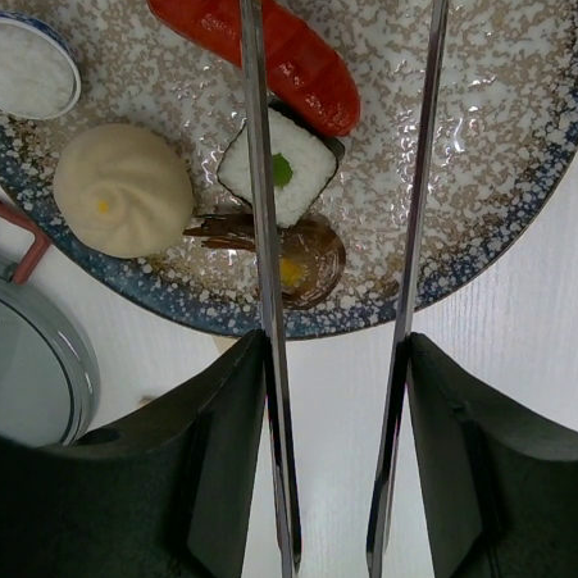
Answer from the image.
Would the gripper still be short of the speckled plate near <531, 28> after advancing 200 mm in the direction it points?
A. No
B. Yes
A
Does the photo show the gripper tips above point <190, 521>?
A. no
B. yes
B
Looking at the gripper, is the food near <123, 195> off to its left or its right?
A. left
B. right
A
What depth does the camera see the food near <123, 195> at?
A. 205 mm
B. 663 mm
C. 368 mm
A
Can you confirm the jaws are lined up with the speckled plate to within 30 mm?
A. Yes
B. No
B
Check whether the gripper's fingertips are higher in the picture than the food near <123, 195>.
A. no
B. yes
A
